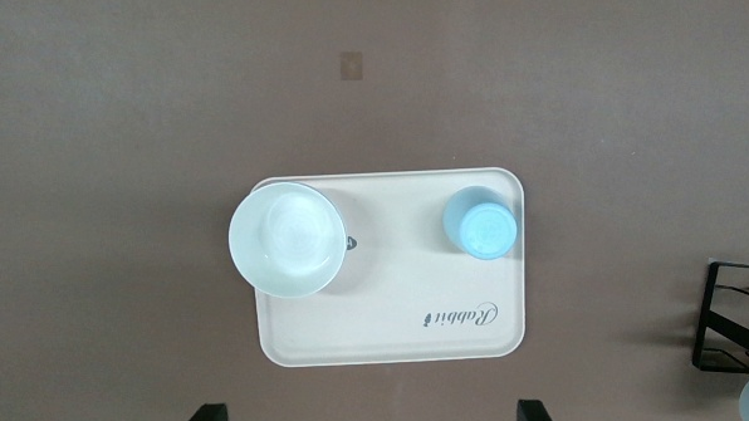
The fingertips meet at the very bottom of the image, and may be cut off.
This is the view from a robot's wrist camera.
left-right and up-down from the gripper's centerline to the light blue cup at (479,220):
Right 0.077 metres, then up 0.043 metres
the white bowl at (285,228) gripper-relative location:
Left 0.121 metres, then up 0.028 metres, then forward 0.369 metres
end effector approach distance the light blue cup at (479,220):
0.291 metres
